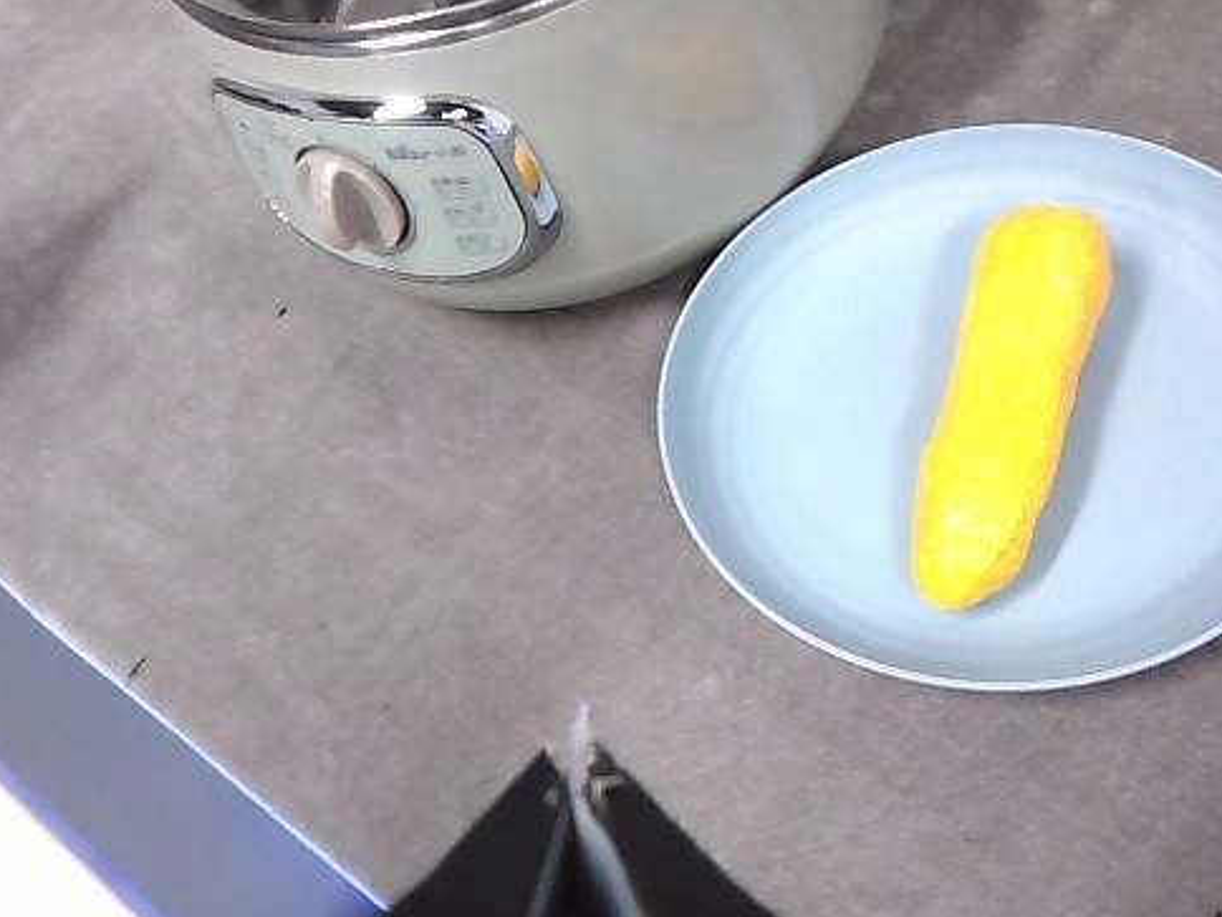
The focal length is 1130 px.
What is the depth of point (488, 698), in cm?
36.9
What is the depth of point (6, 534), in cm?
45.7
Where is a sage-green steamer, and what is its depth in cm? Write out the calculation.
Pixel: (708, 104)
Endpoints: (233, 132), (834, 132)
Size in the image = 834 - 233 = 601 px
Real size ≈ 20.1 cm
Distance from the camera = focal length · real size / size in the image = 1130 · 20.1 / 601 = 37.8 cm
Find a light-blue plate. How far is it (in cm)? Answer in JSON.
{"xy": [783, 435], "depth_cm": 37.5}
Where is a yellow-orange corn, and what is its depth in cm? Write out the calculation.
Pixel: (1011, 395)
Endpoints: (953, 611), (1060, 205)
Size in the image = √((1060 - 953)² + (611 - 205)²) = 420 px
Real size ≈ 12.9 cm
Distance from the camera = focal length · real size / size in the image = 1130 · 12.9 / 420 = 34.7 cm
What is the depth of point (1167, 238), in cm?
36.3
